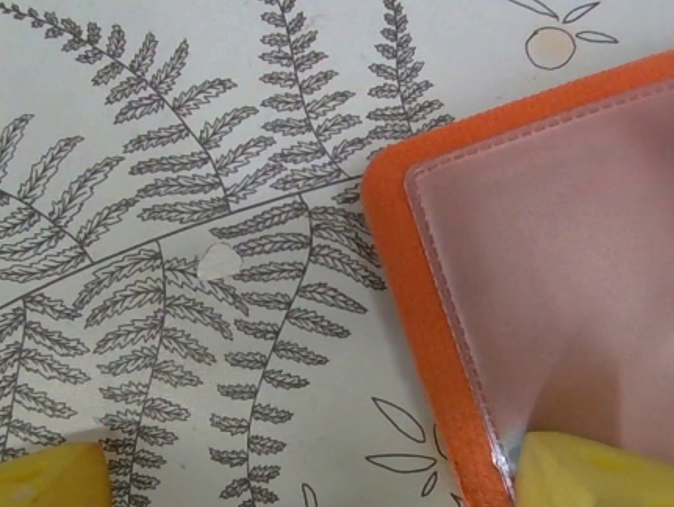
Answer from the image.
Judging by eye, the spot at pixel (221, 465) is 3.8 inches from the camera.
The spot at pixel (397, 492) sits 3.9 inches from the camera.
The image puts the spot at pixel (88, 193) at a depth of 4.0 inches.
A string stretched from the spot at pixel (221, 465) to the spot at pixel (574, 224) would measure 2.7 inches.
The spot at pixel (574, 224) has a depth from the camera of 3.9 inches.
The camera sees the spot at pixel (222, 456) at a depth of 3.8 inches.
